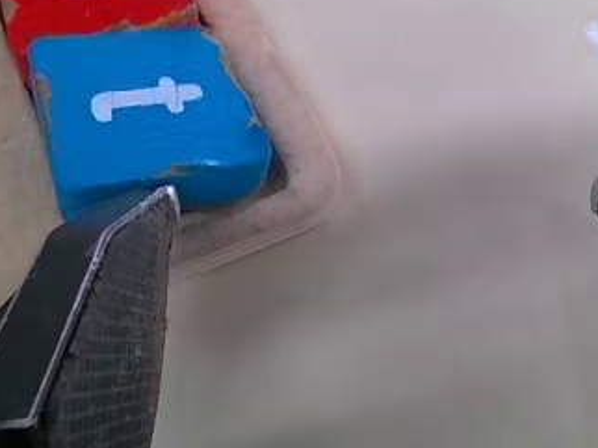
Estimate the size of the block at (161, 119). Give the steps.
Actual size: about 3.1 cm
Edge pixels: (44, 128), (254, 113)
Size in pixels = sqrt((254 - 44)^2 + (128 - 113)^2) = 211 px
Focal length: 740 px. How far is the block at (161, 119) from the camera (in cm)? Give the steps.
Depth = focal length * actual size / size in pixels = 740 * 3.1 / 211 = 10.9 cm
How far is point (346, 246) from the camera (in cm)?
11.8
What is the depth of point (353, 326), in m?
0.112
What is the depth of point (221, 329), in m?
0.109
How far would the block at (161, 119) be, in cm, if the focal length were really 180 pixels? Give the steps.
Depth = focal length * actual size / size in pixels = 180 * 3.1 / 211 = 2.6 cm
